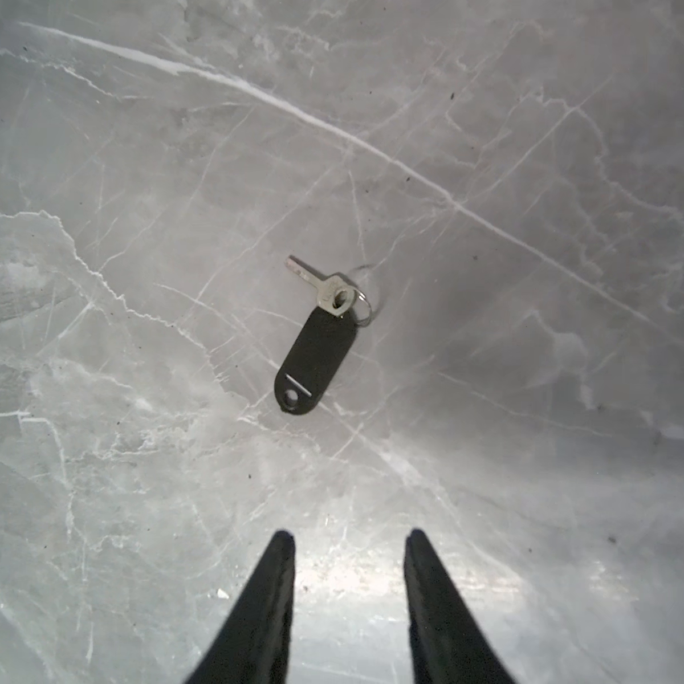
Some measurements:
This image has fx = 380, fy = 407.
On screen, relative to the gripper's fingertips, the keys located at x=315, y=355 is higher.
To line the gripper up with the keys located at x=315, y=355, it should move 1.1 cm to the left and 0.6 cm up.
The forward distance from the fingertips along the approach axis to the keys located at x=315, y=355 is 7.8 cm.
